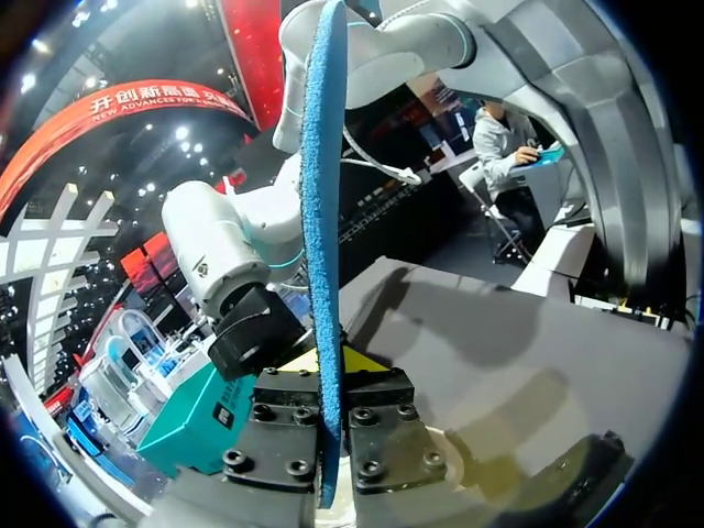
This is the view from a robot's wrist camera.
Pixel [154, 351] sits 13 ft from the camera.
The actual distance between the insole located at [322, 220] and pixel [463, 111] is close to 8 ft.
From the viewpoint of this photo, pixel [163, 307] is 15 ft away.
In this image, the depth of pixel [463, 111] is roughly 6 ft.
